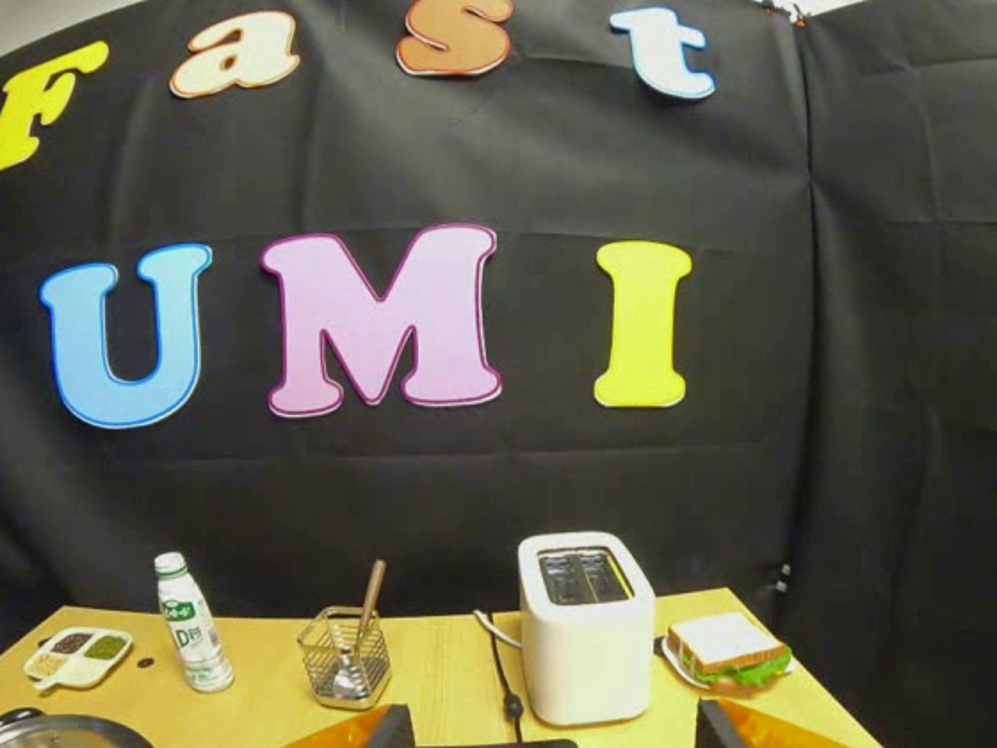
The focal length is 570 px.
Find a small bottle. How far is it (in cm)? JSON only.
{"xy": [187, 617], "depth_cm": 56.7}
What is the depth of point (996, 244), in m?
0.654
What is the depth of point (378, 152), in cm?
76.1
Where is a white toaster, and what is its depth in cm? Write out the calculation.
Location: (591, 611)
Endpoints: (523, 630), (655, 624)
Apparent span = sqrt((655 - 523)^2 + (630 - 624)^2) = 132 px
Physical span: about 12.8 cm
Distance from the camera = focal length * physical span / apparent span = 570 * 12.8 / 132 = 55.3 cm
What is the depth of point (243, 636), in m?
0.738
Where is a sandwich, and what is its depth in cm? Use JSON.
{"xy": [727, 652], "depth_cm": 59.8}
